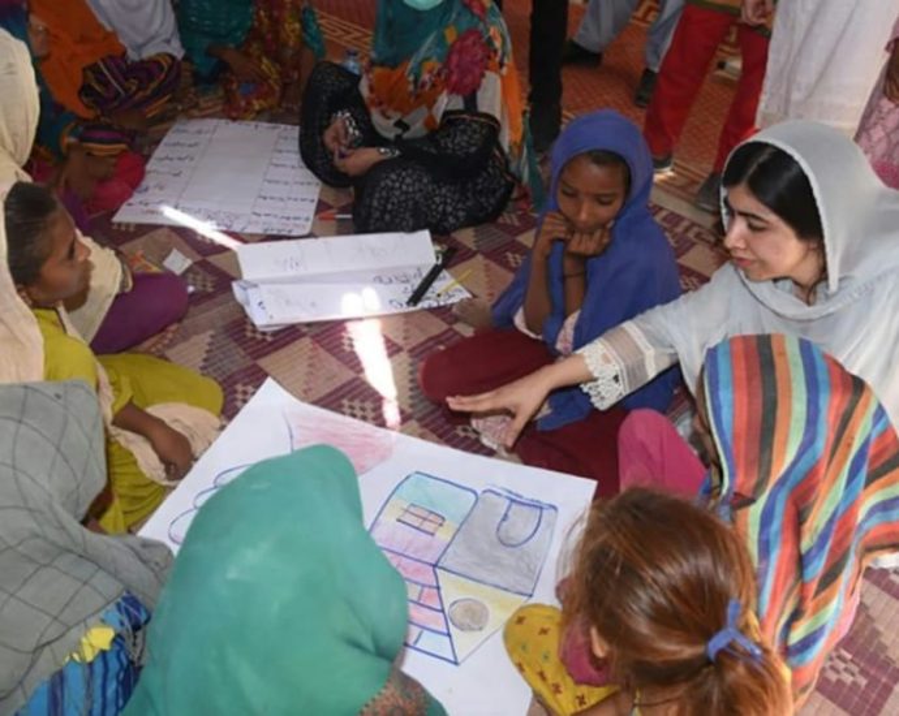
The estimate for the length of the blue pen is 16 cm.
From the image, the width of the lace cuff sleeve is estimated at 11 cm.
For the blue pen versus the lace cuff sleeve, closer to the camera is the lace cuff sleeve.
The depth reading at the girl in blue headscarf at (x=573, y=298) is 245 cm.
